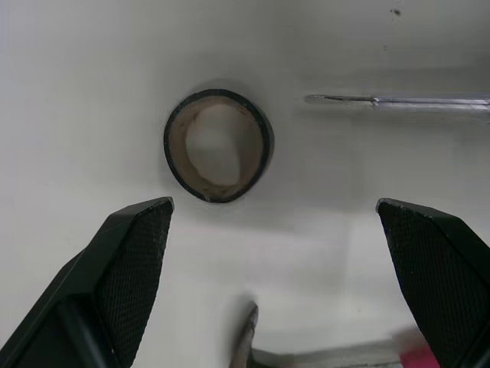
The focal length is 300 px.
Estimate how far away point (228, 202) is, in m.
0.126
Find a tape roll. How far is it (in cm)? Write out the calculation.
Position in the image: (184, 114)
Edges: (178, 105), (255, 182)
Span in pixels = sqrt((255 - 178)**2 + (182 - 105)**2) = 109 px
Physical span ~ 4.4 cm
Distance = focal length * physical span / span in pixels = 300 * 4.4 / 109 = 12.1 cm
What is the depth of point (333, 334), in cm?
13.2
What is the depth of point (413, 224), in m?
0.081
